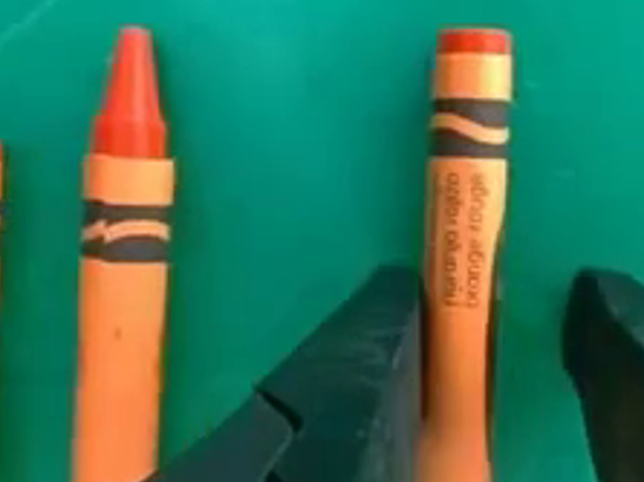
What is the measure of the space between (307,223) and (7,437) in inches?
1.48

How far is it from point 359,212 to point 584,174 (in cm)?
2.4

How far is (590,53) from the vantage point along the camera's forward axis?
0.307 ft

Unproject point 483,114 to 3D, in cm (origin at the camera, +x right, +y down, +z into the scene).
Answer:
(1.6, -1.2, 8.8)

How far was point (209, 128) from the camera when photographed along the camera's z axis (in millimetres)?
97

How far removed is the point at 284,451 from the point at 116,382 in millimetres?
32

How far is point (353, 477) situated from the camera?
0.204 feet

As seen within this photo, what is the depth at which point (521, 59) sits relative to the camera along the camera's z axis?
0.094 metres

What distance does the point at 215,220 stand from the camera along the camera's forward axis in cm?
9.7

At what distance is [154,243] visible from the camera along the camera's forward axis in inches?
3.69

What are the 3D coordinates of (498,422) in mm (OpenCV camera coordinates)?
(18, 18, 96)

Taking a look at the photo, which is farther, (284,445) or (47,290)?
(47,290)

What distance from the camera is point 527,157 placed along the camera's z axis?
0.312ft

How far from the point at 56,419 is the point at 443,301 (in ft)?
0.136

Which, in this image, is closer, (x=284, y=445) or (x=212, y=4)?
(x=284, y=445)

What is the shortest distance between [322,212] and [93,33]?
0.098ft

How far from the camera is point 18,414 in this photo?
0.101 metres

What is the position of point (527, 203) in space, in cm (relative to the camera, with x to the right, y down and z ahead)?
(2.1, -0.4, 9.6)

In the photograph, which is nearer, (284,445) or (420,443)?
(284,445)

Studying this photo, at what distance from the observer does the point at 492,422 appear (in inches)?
3.77

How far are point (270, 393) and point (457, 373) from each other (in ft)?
0.069
